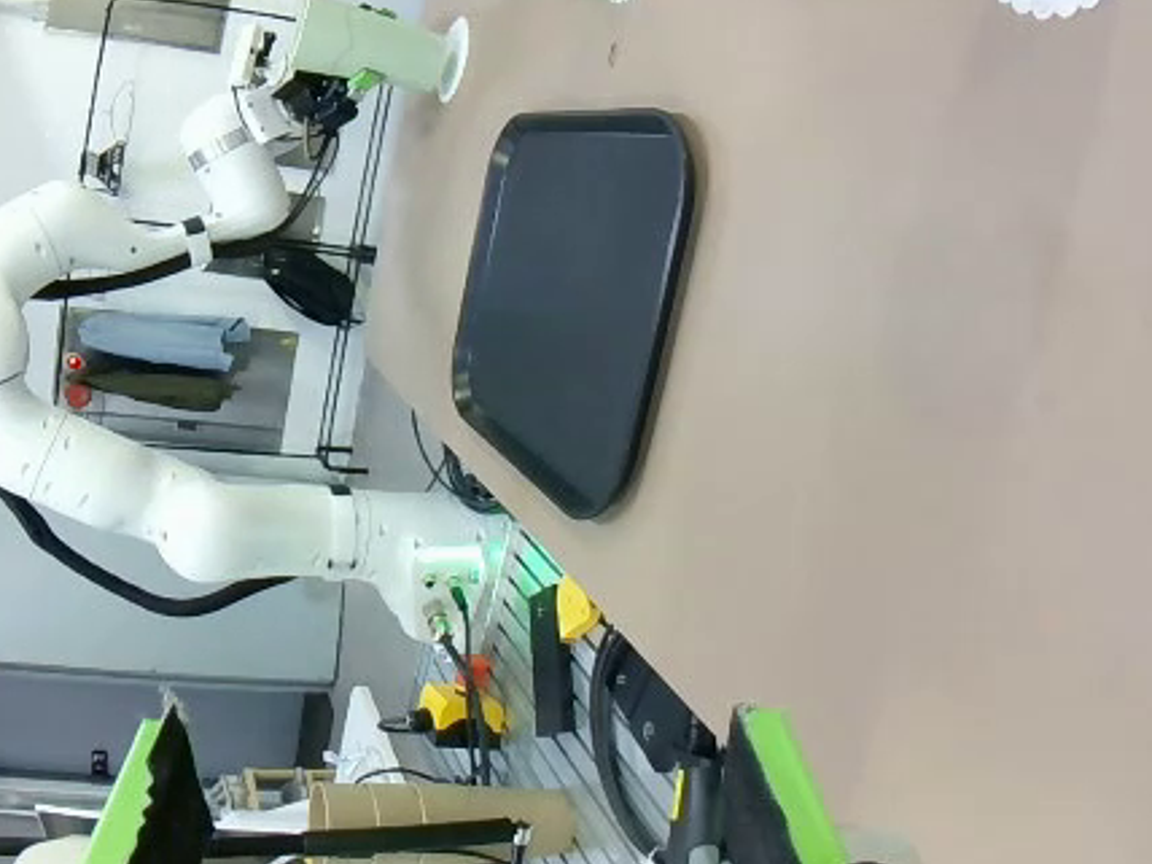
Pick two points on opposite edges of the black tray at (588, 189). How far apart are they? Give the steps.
True span ≈ 26.4 cm
Opposite edges: (532, 481), (605, 114)
Span in pixels = √((605 − 532)² + (481 − 114)²) = 374 px
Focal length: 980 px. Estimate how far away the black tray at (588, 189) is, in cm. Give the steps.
Depth = focal length × true span ÷ span in pixels = 980 × 26.4 ÷ 374 = 69.2 cm
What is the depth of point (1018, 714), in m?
0.30
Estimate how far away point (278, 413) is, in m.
4.60
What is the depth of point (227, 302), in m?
4.36
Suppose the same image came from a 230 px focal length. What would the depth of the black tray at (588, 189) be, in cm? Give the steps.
Depth = focal length × true span ÷ span in pixels = 230 × 26.4 ÷ 374 = 16.2 cm
